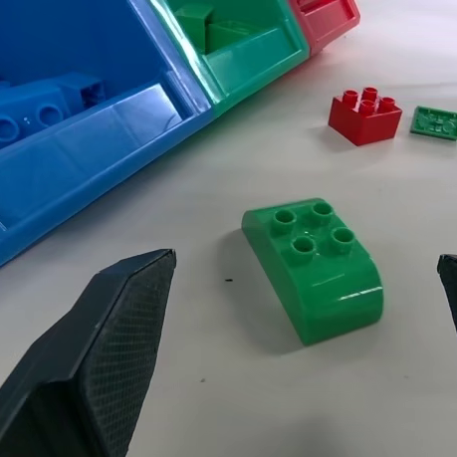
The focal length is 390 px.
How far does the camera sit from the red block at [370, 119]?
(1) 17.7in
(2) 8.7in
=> (2) 8.7in
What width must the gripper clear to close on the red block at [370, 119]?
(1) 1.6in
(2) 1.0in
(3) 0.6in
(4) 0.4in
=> (1) 1.6in
